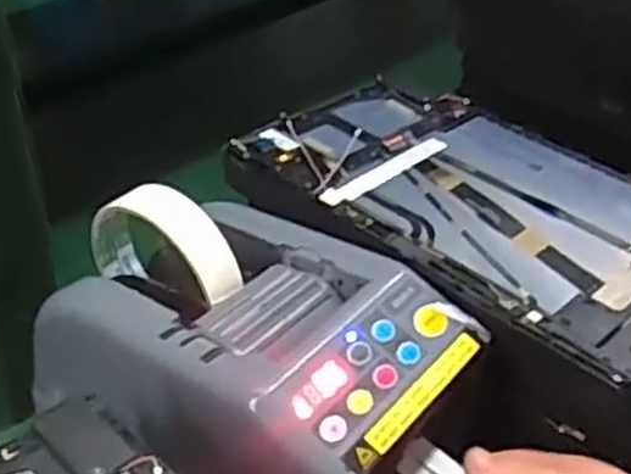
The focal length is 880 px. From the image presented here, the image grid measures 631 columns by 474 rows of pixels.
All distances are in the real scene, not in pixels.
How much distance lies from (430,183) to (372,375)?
13.7cm

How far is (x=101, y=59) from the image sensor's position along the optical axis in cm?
222.7

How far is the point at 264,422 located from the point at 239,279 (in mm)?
85

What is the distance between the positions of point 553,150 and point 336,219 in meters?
0.146

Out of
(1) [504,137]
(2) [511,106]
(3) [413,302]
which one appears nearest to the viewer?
(3) [413,302]

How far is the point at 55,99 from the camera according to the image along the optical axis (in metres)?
2.157

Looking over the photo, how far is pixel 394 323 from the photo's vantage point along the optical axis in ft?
1.212

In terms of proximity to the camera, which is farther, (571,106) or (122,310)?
(571,106)

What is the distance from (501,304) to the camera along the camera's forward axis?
1.220 ft

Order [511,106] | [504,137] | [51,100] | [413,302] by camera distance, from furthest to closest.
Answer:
[51,100] → [511,106] → [504,137] → [413,302]

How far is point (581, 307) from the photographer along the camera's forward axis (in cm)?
37.3

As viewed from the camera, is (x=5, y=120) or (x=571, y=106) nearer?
(x=5, y=120)

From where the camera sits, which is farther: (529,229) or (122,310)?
(529,229)

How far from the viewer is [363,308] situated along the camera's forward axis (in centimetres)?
37.4

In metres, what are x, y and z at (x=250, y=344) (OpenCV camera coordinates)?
(-0.027, 0.045, 0.372)

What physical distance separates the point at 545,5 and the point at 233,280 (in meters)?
0.333

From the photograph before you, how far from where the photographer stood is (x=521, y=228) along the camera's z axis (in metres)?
0.422

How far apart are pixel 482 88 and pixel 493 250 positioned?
30.1 centimetres

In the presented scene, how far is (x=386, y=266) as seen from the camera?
0.394 m

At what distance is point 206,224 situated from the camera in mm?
396

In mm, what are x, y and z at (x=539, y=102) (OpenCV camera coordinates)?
(165, -99, 640)

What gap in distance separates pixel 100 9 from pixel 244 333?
78.54 inches

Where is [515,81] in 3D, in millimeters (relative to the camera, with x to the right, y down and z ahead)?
(151, -117, 651)
